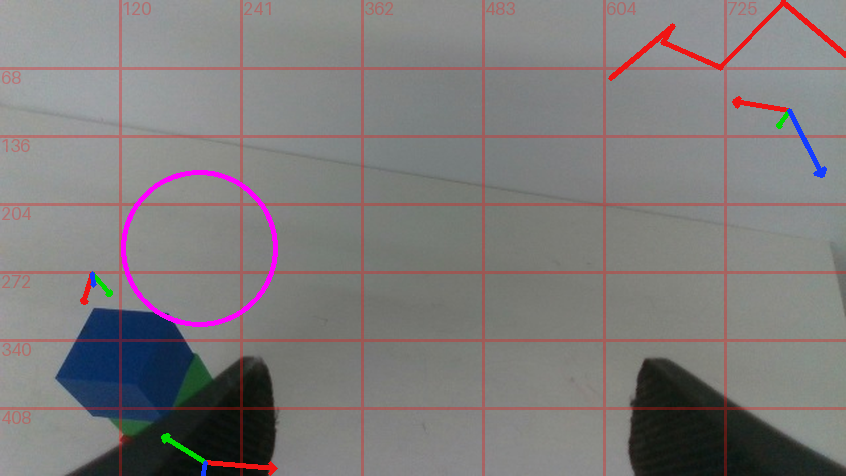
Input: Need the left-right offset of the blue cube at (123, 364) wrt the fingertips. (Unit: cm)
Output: left 19.1
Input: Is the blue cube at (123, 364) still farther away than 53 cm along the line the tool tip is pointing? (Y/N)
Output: N
